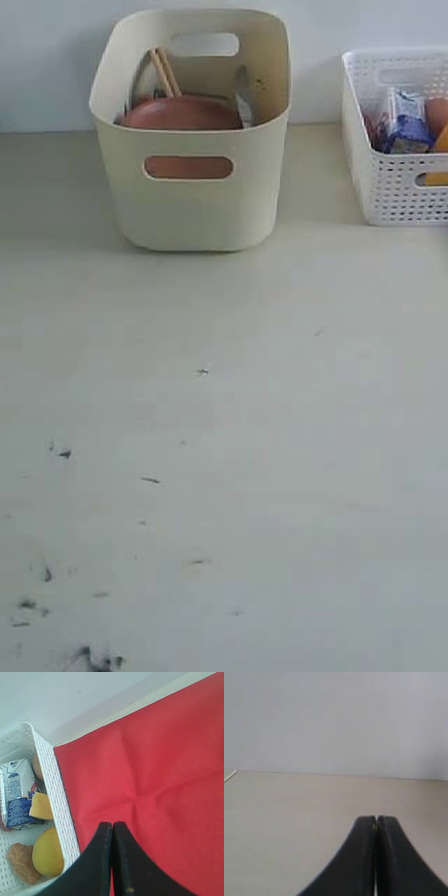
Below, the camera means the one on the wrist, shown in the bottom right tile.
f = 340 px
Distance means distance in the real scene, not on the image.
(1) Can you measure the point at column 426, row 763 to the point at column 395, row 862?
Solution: 0.604 m
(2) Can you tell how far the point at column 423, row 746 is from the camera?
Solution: 0.649 m
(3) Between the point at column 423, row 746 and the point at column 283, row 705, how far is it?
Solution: 0.283 m
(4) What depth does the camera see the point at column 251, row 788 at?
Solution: 0.697 m
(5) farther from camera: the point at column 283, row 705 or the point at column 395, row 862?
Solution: The point at column 283, row 705
